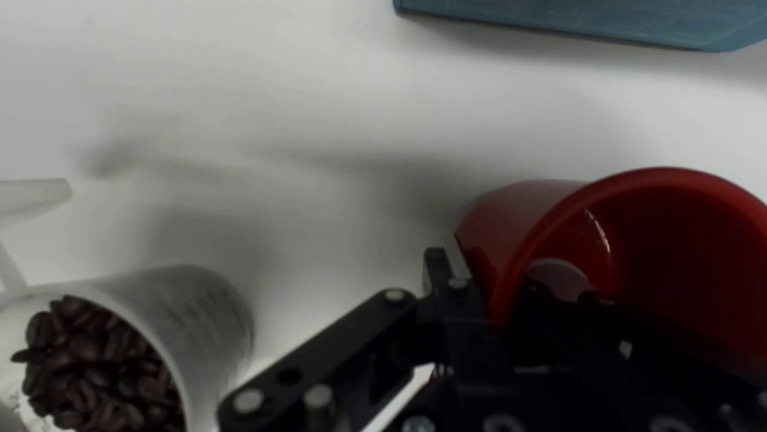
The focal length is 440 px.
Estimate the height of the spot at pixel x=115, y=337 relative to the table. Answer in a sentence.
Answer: Its height is 0.053 m.
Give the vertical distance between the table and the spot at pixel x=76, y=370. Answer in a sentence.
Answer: Its height is 0.051 m.
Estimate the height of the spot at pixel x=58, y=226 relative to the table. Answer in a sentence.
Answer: It's 0.000 m up.
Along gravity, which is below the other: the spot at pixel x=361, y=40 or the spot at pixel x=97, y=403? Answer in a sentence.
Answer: It's the spot at pixel x=361, y=40.
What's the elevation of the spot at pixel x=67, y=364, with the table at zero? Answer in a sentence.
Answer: It's 0.053 m up.
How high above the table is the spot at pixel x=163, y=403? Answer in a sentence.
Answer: Its height is 0.048 m.
